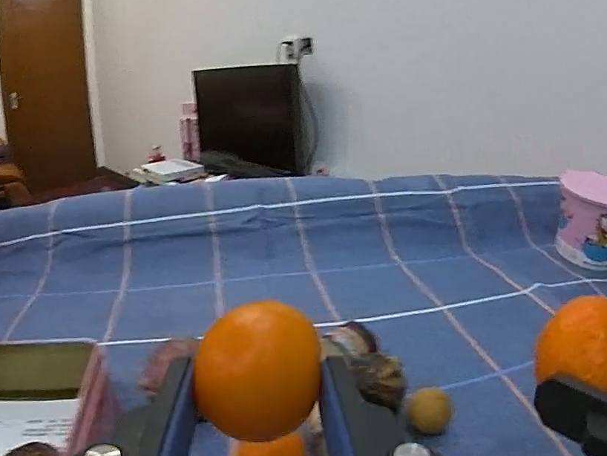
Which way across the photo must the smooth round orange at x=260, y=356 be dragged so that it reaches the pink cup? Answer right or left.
Right
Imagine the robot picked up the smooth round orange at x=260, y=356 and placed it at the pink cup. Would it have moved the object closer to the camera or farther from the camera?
Farther
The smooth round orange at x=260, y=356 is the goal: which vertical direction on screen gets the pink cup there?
Down
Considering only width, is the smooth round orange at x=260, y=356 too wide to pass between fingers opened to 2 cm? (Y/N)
Y
